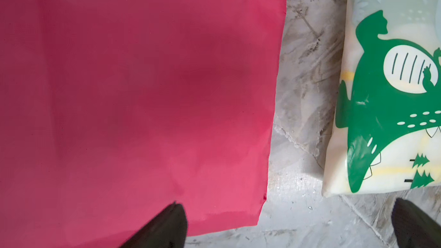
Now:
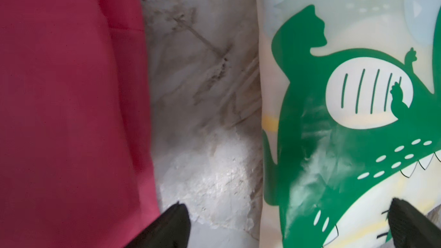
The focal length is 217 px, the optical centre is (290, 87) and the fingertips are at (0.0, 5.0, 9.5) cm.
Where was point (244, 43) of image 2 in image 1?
[330, 32]
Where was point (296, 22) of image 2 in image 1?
[372, 18]
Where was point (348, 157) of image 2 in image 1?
[393, 107]
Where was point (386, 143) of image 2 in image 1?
[417, 106]
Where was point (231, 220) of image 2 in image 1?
[306, 145]
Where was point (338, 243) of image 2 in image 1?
[380, 169]
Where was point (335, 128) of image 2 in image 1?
[387, 85]
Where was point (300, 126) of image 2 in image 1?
[367, 79]
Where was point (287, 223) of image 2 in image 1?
[351, 140]
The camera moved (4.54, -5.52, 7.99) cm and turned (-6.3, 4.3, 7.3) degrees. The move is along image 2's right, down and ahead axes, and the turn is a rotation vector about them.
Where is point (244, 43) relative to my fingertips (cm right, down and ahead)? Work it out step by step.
Match in image 1: (330, 32)
Lens distortion: small
Corrected for the turn = (330, 32) rotated by (6.3, -4.3, -7.3) degrees = (306, 3)
Disparity in x = 306 - 244 = 62 px
Pixels from centre = 306 - 290 = 16 px
Depth = (focal length · move right - pixels from centre · move ahead) / disparity = (217 · 4.54 - 16 · 7.99) / 62 = (985.18 - 127.84) / 62 = 857.34 / 62 = 13.8 cm
Right of the camera ≈ -2.9 cm
Down from the camera ≈ -2.6 cm
Offset = (right, down, depth) - fingertips = (-2.9, -2.6, 13.8) - (0.0, 5.0, 9.5) = (-2.9, -7.6, 4.3) cm
Would the fingertips close on that exact spot? no
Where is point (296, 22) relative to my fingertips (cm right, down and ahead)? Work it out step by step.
Match in image 1: (372, 18)
Lens distortion: small
Corrected for the turn = (372, 18) rotated by (6.3, -4.3, -7.3) degrees = (346, -16)
Disparity in x = 346 - 296 = 50 px
Pixels from centre = 346 - 290 = 56 px
Depth = (focal length · move right - pixels from centre · move ahead) / disparity = (217 · 4.54 - 56 · 7.99) / 50 = (985.18 - 447.44) / 50 = 537.74 / 50 = 10.8 cm
Right of the camera ≈ 0.3 cm
Down from the camera ≈ -3.0 cm
Offset = (right, down, depth) - fingertips = (0.3, -3.0, 10.8) - (0.0, 5.0, 9.5) = (0.3, -8.0, 1.3) cm
Would the fingertips close on that exact spot? no
